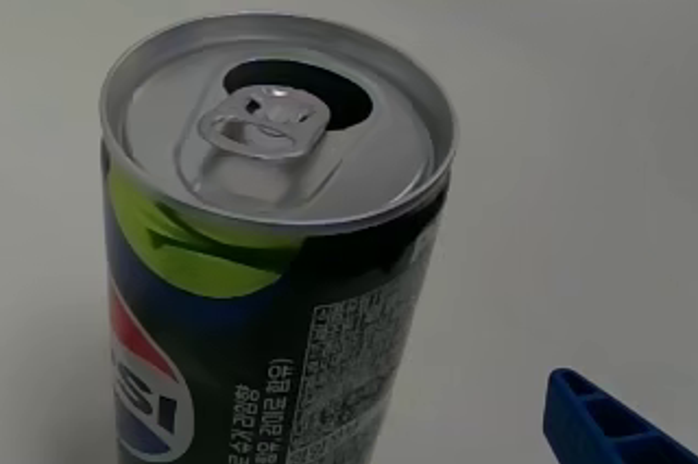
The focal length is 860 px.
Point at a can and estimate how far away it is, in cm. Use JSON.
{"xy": [271, 232], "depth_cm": 10.9}
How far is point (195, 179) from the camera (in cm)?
11.7
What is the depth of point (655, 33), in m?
0.353
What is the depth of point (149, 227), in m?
0.116
